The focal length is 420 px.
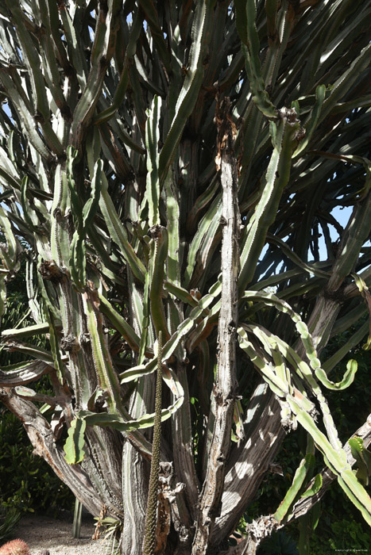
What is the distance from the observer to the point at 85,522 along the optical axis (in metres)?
3.74

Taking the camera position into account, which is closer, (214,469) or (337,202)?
(214,469)

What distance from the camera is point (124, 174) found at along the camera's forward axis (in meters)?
1.80

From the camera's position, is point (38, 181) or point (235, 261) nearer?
point (235, 261)

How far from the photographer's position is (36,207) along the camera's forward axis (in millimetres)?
1676

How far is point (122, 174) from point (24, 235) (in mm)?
596

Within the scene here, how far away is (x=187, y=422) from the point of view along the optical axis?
1.42m

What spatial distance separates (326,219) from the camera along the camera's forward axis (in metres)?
1.91

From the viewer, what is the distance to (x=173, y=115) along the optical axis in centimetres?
160

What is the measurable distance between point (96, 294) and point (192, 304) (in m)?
0.32

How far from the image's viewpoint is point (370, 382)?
2918mm

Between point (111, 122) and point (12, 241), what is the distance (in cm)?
61

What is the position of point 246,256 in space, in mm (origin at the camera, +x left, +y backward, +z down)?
(-199, -1357, -69)

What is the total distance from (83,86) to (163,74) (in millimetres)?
428

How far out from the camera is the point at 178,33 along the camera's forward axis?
69.6 inches

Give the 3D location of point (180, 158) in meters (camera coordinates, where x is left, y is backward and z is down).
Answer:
(0.02, -1.77, -0.51)

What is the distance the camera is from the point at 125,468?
1.40 metres

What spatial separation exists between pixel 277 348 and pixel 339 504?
219 cm

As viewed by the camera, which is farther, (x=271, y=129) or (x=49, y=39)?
(x=49, y=39)

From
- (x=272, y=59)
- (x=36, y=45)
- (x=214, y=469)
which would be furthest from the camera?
(x=36, y=45)

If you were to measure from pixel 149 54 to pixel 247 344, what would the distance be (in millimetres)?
1440

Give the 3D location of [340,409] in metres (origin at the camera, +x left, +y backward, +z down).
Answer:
(-1.08, -2.91, 0.92)

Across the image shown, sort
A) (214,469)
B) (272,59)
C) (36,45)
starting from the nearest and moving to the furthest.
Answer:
(214,469), (272,59), (36,45)
